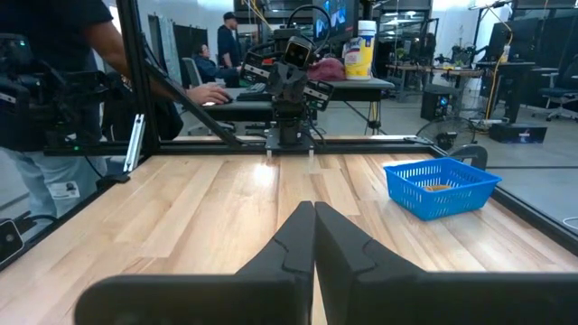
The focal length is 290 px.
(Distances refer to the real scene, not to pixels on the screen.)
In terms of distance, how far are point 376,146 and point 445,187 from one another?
25.3 cm

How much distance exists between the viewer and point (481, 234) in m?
0.422

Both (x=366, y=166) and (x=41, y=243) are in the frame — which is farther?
(x=366, y=166)

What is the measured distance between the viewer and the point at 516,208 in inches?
18.85

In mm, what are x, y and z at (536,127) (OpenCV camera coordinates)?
(3362, -496, 3860)

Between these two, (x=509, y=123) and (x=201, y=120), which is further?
(x=509, y=123)

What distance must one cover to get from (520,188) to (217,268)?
317.5 centimetres

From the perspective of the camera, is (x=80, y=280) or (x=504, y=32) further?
(x=504, y=32)

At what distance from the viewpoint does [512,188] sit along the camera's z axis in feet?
8.615

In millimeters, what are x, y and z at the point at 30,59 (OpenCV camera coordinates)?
(-578, -240, 656)

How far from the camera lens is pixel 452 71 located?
195.20 inches

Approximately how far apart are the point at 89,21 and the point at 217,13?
184.10 inches

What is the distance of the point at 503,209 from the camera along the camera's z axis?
0.487 metres

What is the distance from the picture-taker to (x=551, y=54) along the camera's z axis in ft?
13.870

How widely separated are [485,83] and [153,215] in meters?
5.585

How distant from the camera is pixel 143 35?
0.682 metres

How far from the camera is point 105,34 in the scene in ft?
2.496
